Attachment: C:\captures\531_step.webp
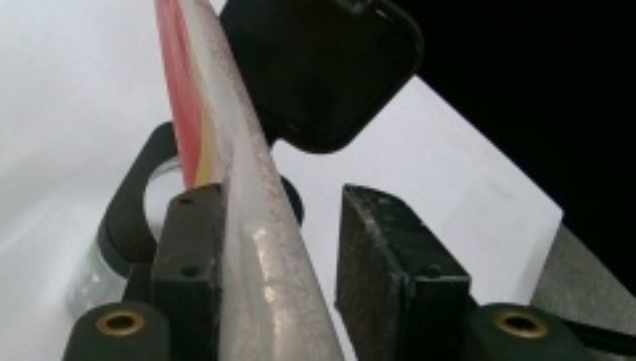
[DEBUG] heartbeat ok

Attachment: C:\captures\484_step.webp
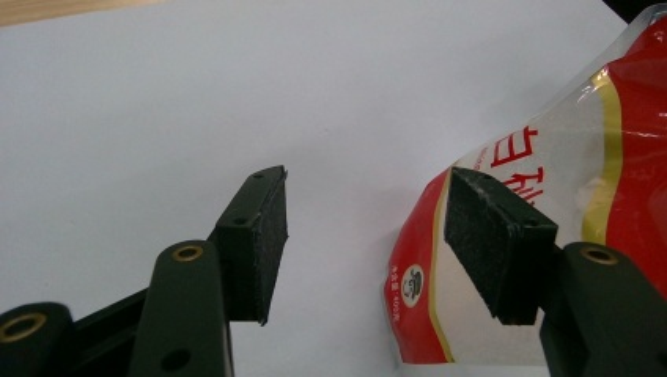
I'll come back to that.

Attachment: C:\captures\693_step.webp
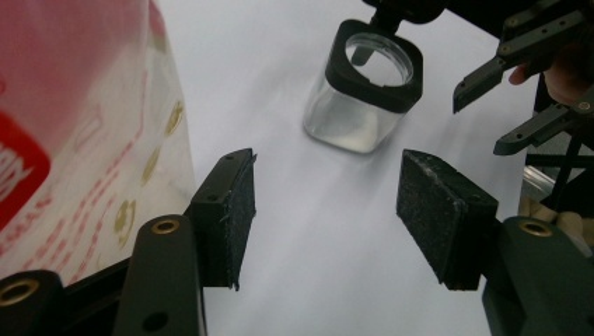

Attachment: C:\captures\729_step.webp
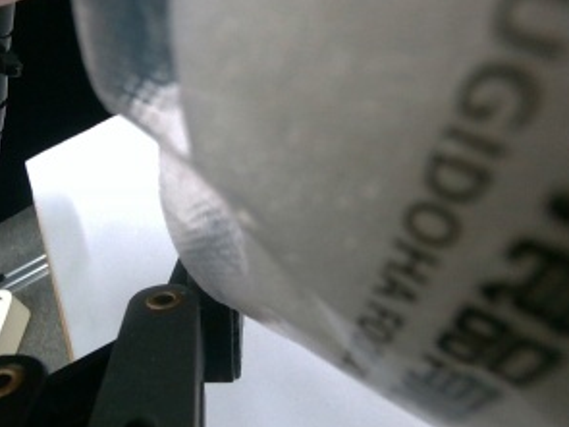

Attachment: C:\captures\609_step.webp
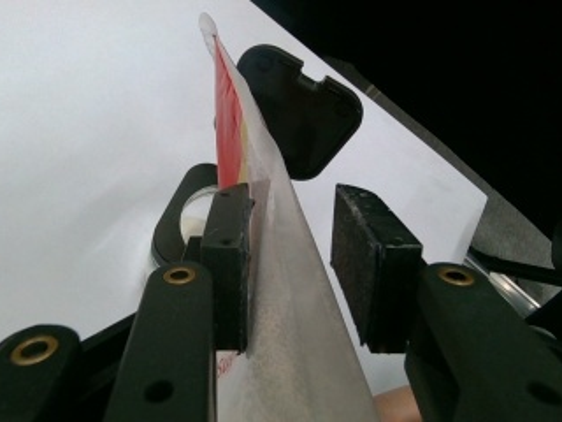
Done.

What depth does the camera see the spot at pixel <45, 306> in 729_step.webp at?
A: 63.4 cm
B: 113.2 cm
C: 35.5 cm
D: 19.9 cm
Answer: B: 113.2 cm
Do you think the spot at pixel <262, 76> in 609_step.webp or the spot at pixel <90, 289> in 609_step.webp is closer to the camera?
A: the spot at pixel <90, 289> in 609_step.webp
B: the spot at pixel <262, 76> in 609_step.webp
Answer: B: the spot at pixel <262, 76> in 609_step.webp
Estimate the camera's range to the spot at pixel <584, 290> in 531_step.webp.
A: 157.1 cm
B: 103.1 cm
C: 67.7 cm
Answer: A: 157.1 cm
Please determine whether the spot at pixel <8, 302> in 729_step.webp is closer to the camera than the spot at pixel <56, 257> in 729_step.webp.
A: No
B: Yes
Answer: A: No
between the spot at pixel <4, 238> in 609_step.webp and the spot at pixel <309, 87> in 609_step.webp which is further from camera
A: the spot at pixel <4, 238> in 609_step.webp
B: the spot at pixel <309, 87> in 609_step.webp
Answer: A: the spot at pixel <4, 238> in 609_step.webp
